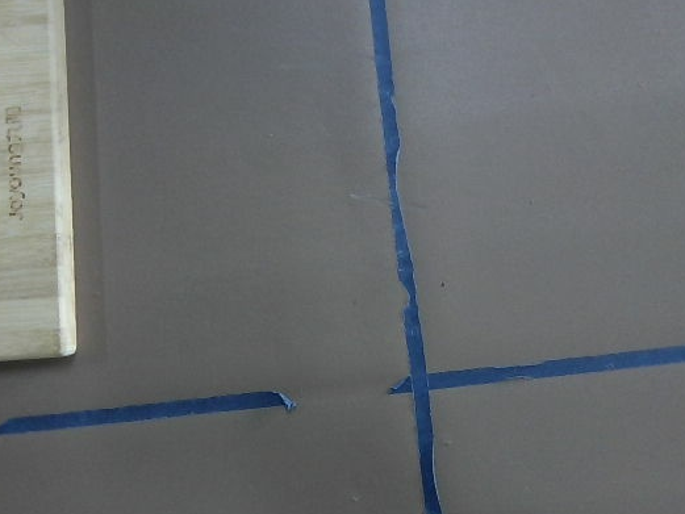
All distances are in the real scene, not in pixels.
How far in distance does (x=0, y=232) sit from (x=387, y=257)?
0.778ft

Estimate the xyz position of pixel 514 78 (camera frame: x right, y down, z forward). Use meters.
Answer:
(0.108, -0.112, 0.380)

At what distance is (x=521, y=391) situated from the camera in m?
0.366

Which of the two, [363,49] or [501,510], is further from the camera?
[363,49]

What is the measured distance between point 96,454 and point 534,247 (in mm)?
298

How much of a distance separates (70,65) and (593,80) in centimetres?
33.3

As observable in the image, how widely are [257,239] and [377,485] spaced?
167mm

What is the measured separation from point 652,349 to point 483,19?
0.228 meters

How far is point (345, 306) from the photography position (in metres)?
0.375

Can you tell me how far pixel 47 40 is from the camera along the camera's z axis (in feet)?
1.249

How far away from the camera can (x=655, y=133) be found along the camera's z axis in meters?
0.373

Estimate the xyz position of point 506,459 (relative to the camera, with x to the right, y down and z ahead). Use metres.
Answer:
(0.098, 0.121, 0.364)

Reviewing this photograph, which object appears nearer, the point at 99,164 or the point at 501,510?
the point at 501,510

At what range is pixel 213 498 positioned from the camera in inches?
14.62

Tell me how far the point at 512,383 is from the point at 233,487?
0.593 ft

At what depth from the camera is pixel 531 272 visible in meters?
0.371

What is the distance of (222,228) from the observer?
0.383m

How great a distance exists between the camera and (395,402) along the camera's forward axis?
0.369 m

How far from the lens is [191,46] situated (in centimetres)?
39.2

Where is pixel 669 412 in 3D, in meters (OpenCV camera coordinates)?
(0.195, 0.093, 0.361)
